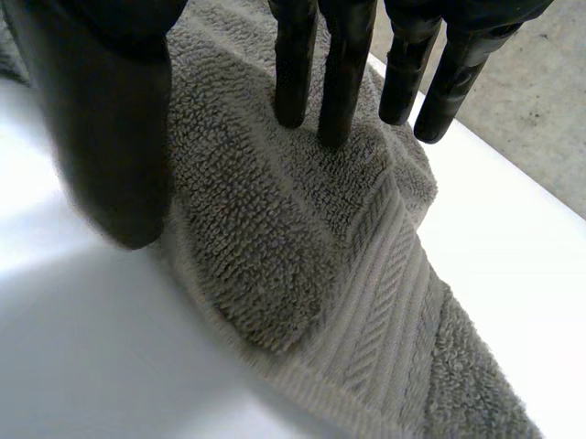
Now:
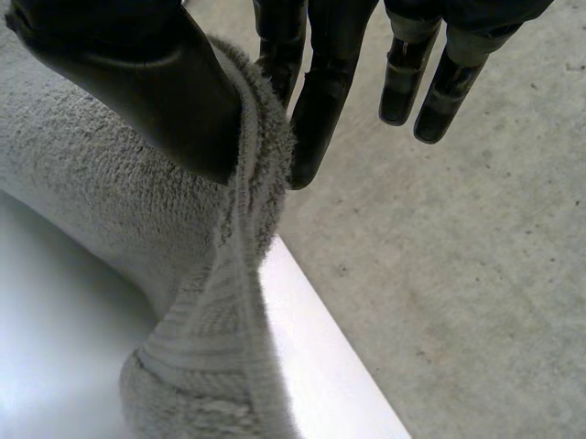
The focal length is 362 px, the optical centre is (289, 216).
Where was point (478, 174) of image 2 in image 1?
out of view
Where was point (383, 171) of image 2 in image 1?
out of view
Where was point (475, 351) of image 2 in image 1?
out of view
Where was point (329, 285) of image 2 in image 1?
[517, 142]
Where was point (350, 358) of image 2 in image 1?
[571, 215]
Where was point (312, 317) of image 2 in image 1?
[516, 177]
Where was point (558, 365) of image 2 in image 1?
out of view
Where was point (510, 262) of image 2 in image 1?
out of view
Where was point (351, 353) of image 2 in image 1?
[567, 210]
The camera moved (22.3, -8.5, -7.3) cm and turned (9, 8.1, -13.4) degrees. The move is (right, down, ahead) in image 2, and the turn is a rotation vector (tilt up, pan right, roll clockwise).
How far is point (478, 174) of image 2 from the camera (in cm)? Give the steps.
Same point in image 1: out of view, so can't triangulate
Depth by eye ~ 60.1 cm
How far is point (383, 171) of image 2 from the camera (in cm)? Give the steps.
Same point in image 1: out of view, so can't triangulate
Depth by eye ~ 67.9 cm
